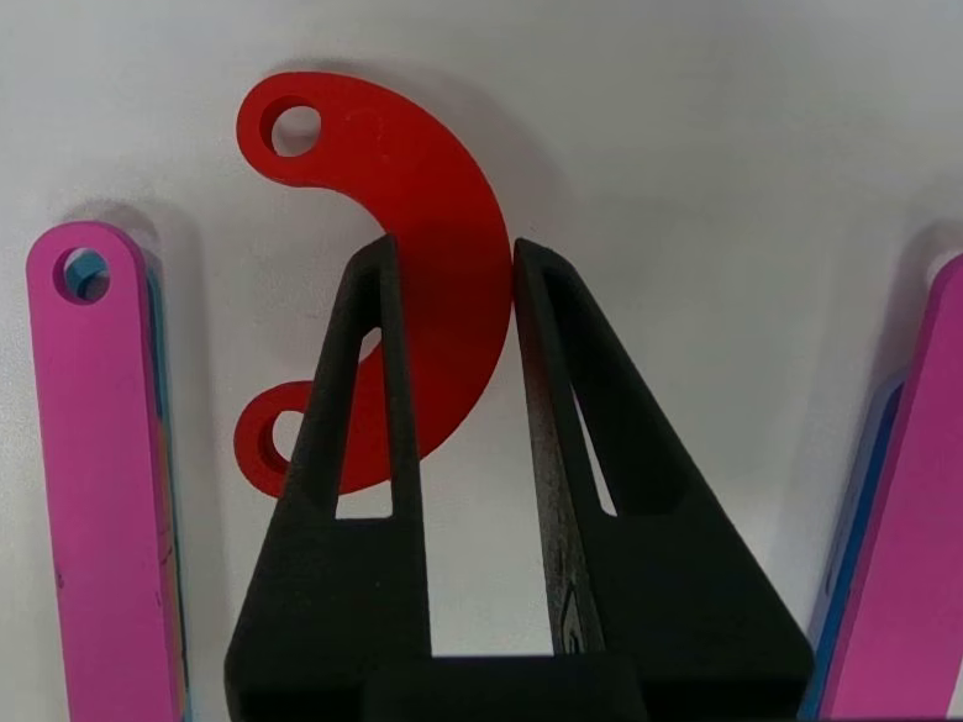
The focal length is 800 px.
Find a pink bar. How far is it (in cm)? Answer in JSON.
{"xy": [105, 463], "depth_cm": 13.8}
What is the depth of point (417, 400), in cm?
13.1
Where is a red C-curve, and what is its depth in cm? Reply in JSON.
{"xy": [385, 158], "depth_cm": 13.2}
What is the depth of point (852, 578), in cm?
13.9
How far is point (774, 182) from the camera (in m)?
0.14
